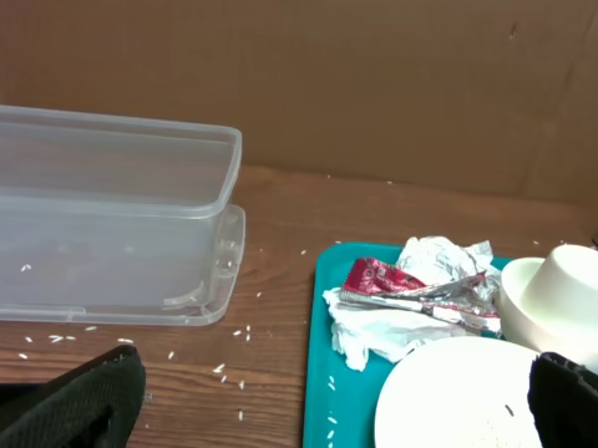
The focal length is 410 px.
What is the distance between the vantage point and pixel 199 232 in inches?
11.46

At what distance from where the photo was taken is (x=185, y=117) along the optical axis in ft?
1.977

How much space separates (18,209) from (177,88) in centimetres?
35.9

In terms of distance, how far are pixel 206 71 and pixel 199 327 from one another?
1.242ft

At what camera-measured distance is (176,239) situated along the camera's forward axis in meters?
0.295

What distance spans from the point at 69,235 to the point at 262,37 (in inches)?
14.61

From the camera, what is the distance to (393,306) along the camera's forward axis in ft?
1.048

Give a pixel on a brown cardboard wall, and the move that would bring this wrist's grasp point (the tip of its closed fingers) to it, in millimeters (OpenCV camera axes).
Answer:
[412, 87], offset (150, -223, 453)

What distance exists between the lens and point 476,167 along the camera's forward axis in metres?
0.595

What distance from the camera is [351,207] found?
1.752ft

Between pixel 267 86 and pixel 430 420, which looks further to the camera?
pixel 267 86

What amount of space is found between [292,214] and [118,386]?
418mm

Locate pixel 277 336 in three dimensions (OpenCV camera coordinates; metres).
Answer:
(-0.017, 0.091, 0.329)

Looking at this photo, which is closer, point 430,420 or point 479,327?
point 430,420

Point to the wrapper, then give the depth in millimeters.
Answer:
[403, 285], 325 millimeters

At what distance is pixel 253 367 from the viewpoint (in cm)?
30.2

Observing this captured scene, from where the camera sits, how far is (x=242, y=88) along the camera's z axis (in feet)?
1.882

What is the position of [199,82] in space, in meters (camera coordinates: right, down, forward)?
(-0.135, -0.196, 0.575)

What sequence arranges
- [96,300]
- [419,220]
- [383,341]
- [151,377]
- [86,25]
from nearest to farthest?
1. [151,377]
2. [383,341]
3. [96,300]
4. [419,220]
5. [86,25]
